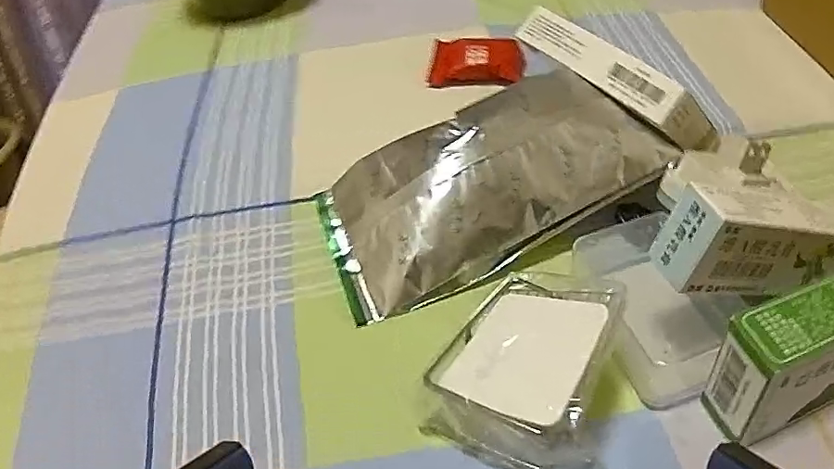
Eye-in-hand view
Should the camera swing left or right to carry the green medicine box near (x=827, y=340) away from the centre of the view? left
If you ran np.fliplr on the photo, which side would the white medicine box near (x=764, y=237) appear on, left or right? left
Where would you grab the green medicine box near (x=827, y=340), its left or right side, to pull it in toward the middle of the image? left
